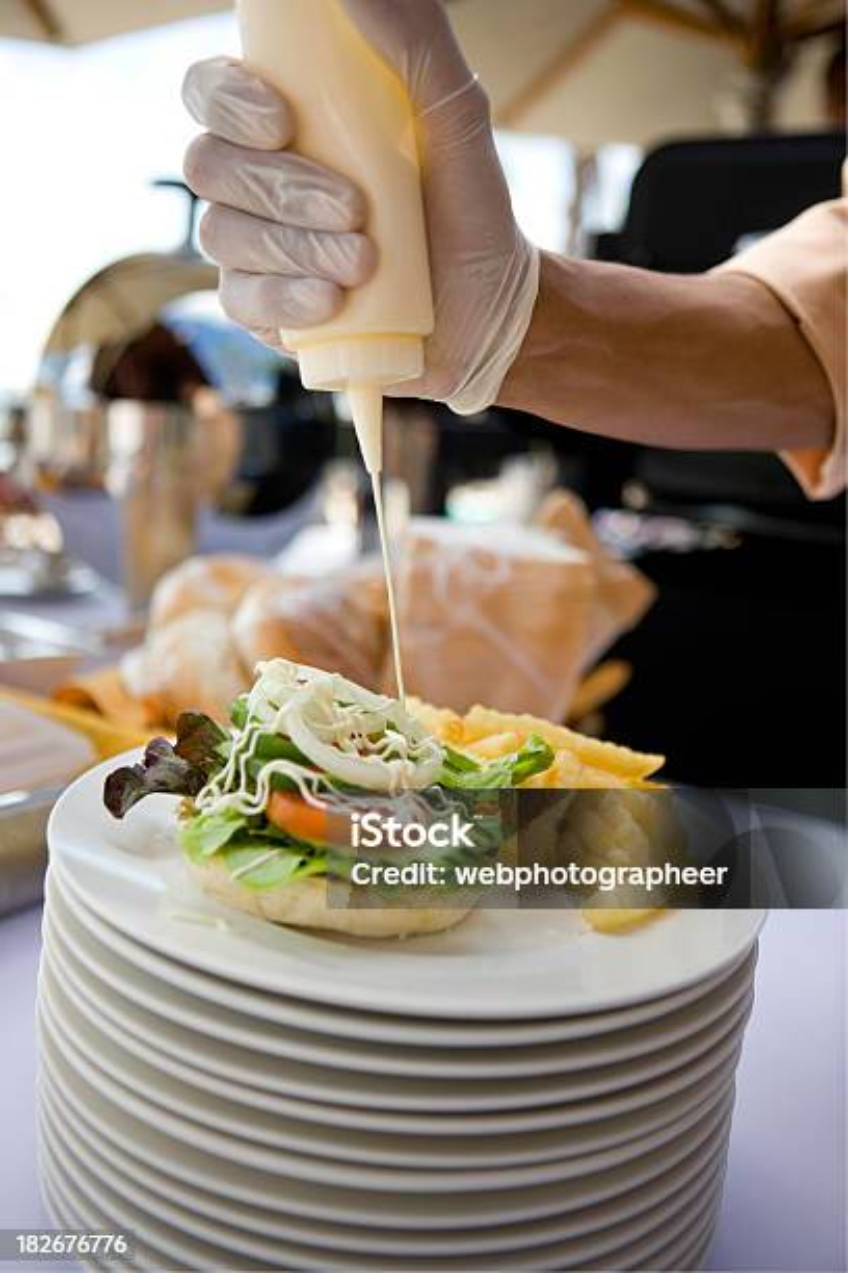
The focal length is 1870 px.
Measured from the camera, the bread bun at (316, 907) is 0.650 m away.
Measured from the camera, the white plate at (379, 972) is 0.621 m away.
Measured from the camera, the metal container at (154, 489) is 1.560 m away.
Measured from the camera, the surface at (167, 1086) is 0.629 m away.
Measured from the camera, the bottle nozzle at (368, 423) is 0.804 m away.
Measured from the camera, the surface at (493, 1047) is 0.613 m away.
